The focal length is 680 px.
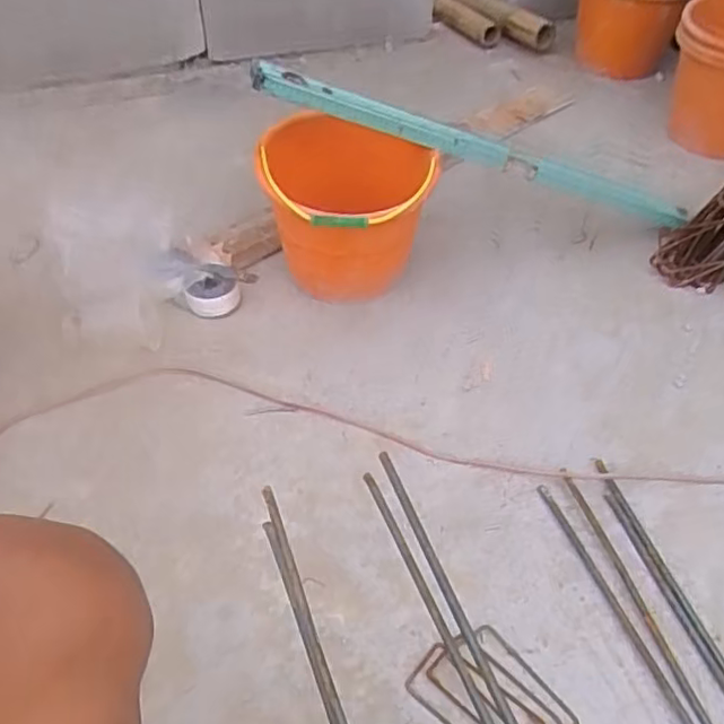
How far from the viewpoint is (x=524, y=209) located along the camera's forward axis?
1.329 metres

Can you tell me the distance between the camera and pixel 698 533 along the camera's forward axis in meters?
0.891

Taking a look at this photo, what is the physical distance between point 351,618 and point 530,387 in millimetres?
460

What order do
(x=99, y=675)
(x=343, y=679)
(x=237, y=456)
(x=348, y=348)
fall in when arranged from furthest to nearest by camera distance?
(x=348, y=348) > (x=237, y=456) > (x=343, y=679) > (x=99, y=675)

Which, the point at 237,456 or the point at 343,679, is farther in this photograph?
the point at 237,456

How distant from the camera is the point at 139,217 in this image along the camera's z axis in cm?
154.5

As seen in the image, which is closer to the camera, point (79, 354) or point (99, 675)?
point (99, 675)

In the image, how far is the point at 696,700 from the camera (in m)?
0.728

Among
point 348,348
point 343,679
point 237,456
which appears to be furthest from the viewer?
point 348,348

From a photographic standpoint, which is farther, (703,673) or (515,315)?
(515,315)

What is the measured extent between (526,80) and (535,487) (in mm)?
1358

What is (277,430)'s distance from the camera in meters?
1.016

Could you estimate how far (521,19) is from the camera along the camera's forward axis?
1.889 metres

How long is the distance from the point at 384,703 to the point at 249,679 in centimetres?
15.6

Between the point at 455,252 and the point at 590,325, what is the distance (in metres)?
0.339

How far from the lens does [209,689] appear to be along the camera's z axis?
74.0 cm

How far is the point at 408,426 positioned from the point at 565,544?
0.285 metres

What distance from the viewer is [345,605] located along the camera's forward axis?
81.2 cm

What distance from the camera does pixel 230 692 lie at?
2.416ft

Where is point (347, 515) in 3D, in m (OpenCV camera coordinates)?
(-0.019, 0.208, 0.902)

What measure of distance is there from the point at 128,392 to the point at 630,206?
38.42 inches

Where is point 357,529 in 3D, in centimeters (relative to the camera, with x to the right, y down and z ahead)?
(-0.6, 22.2, 88.4)

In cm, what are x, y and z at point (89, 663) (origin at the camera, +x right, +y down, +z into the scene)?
(-13.9, 15.4, 33.8)
